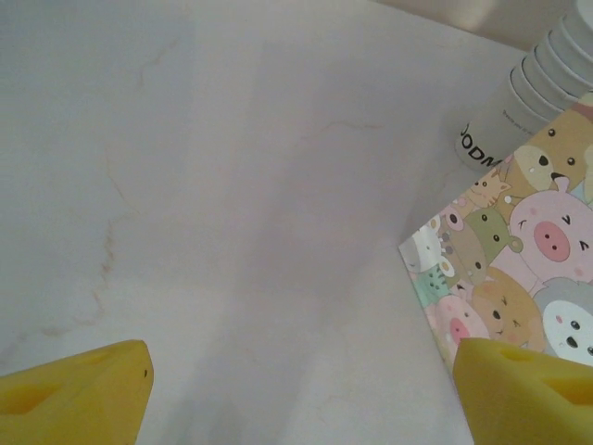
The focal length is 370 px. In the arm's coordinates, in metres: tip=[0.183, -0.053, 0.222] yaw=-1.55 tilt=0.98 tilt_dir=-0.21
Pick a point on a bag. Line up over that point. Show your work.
Bag: at (520, 269)
Going straight down, the gripper lands at: (213, 398)
Gap right in the image ≈ 0.192 m
Gap up in the image ≈ 0.076 m
Image right, in the arm's axes = (cos(yaw), sin(yaw)) = (cos(-1.55), sin(-1.55)) = (0.021, -1.000)
Image up, in the arm's axes = (-sin(yaw), cos(yaw)) = (1.000, 0.021)
Move = gap right × image right + gap up × image up = 0.192 × (0.021, -1.000) + 0.076 × (1.000, 0.021) = (0.080, -0.190) m
New position = tip + move = (0.183, -0.053) + (0.080, -0.190) = (0.263, -0.243) m
Length of the move = √(0.080² + (-0.190)²) = 0.206 m
Lined up already (within 0.02 m)? 0.206 ≥ 0.02, so no
